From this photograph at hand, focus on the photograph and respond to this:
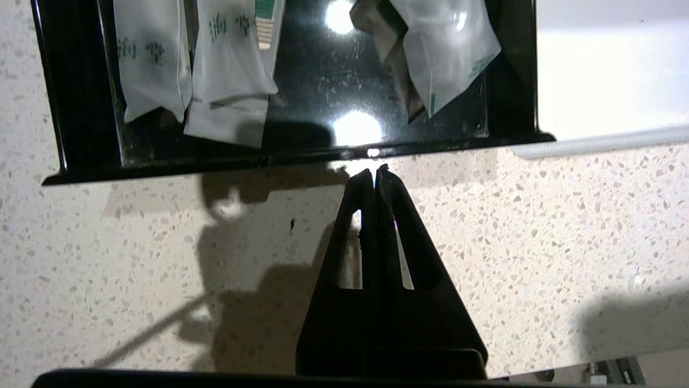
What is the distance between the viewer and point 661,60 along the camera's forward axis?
35.3 cm

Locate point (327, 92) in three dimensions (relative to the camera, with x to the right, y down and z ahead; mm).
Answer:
(-10, -58, 192)

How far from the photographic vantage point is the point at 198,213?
0.190 m

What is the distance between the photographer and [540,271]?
0.207 meters

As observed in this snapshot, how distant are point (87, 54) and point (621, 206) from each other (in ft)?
0.998

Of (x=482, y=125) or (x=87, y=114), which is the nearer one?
(x=87, y=114)

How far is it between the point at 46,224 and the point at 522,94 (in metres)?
0.254

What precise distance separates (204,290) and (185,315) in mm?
18

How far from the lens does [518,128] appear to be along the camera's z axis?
6.69 inches

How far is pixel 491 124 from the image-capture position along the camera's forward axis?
0.624 feet

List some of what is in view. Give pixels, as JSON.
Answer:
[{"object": "box", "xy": [301, 157]}]

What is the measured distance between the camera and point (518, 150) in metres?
0.203

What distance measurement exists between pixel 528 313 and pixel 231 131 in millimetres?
202

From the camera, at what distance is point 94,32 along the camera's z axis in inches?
6.73

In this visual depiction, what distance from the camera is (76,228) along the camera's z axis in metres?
0.185

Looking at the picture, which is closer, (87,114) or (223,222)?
(87,114)

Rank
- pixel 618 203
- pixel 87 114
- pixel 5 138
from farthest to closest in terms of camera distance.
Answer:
pixel 618 203 → pixel 5 138 → pixel 87 114

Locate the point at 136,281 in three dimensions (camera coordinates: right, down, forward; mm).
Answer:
(-114, 46, 189)
